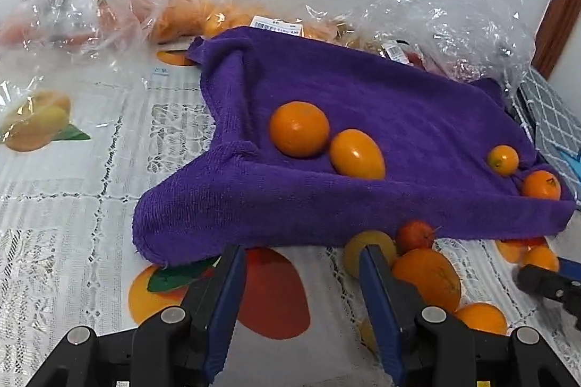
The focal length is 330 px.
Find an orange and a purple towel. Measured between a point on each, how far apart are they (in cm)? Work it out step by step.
Orange: pixel (356, 157), depth: about 20.2 cm
Purple towel: pixel (436, 128), depth: about 32.0 cm
Offset in the image plane: about 11.1 cm
Depth offset = 32.0 - 20.2 = 11.8 cm
Total distance = sqrt(offset in the image plane^2 + depth offset^2) = sqrt(11.1^2 + 11.8^2) = 16.2 cm
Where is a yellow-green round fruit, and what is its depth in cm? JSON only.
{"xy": [371, 236], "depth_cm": 16.5}
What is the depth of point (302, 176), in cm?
15.9
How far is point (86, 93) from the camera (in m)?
0.214
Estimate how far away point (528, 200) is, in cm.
21.3
